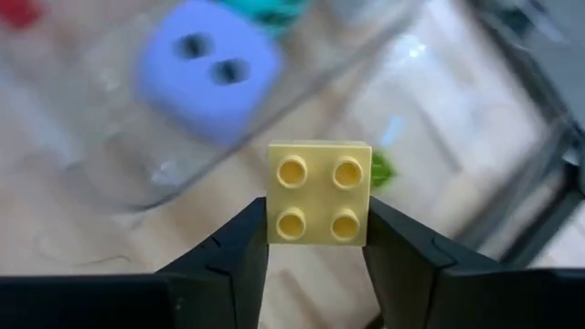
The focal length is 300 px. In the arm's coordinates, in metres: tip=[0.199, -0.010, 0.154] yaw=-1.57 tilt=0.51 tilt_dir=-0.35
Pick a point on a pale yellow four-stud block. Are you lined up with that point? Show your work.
Pale yellow four-stud block: at (319, 193)
Spot straight below the gripper: (320, 214)
Gap right in the picture ≈ -0.006 m
Gap up in the picture ≈ 0.007 m
Picture right, in the arm's axes = (cos(yaw), sin(yaw)) = (cos(-1.57), sin(-1.57)) = (0.001, -1.000)
Picture up, in the arm's axes = (-sin(yaw), cos(yaw)) = (1.000, 0.001)
Move = gap right × picture right + gap up × picture up = -0.006 × (0.001, -1.000) + 0.007 × (1.000, 0.001) = (0.007, 0.006) m
New position = tip + move = (0.199, -0.010) + (0.007, 0.006) = (0.206, -0.004) m
Length of the move = √(0.007² + 0.006²) = 0.009 m
Lined up (within 0.02 m)? 0.009 < 0.02, so yes
